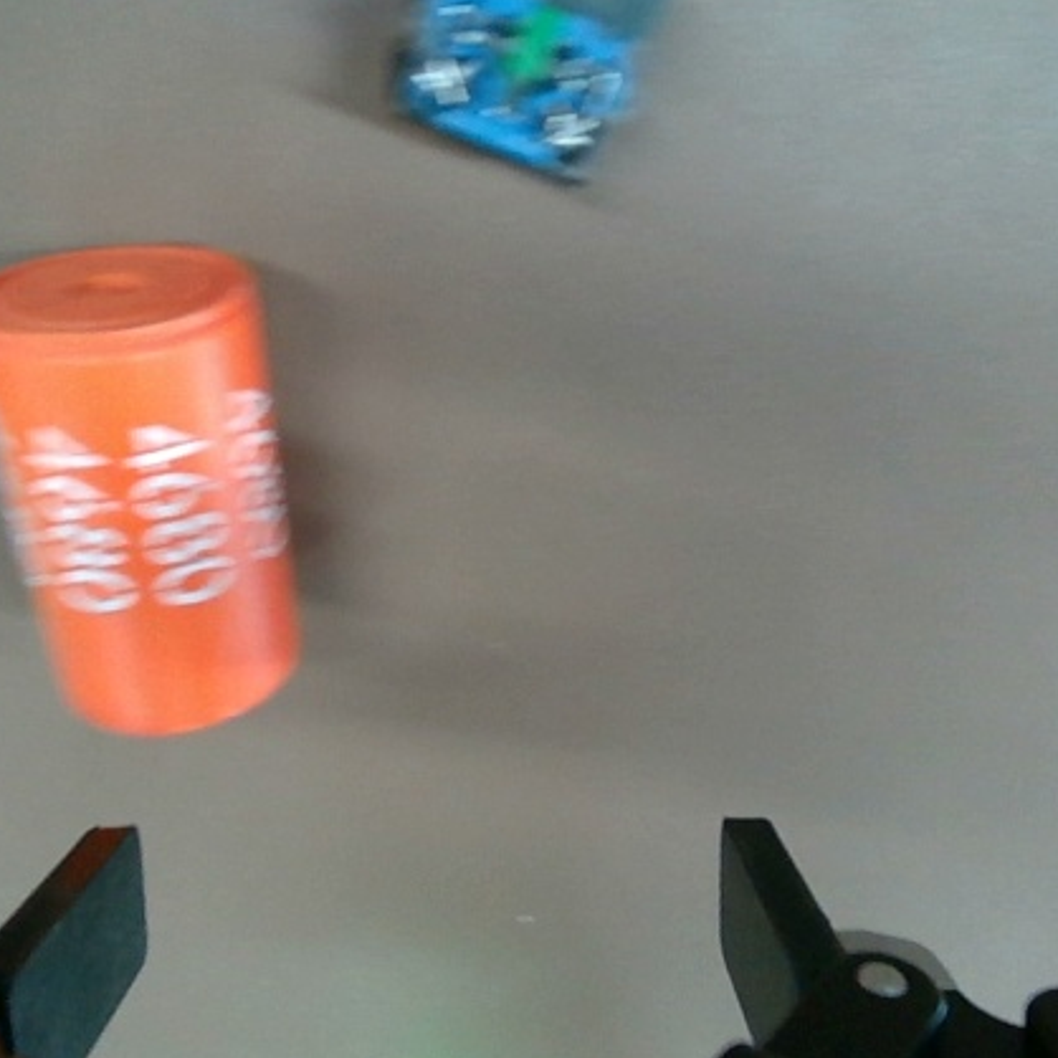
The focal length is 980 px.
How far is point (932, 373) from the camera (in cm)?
22.7
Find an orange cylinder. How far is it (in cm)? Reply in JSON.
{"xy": [117, 360], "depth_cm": 15.2}
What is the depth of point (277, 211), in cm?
18.3
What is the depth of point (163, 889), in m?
0.259
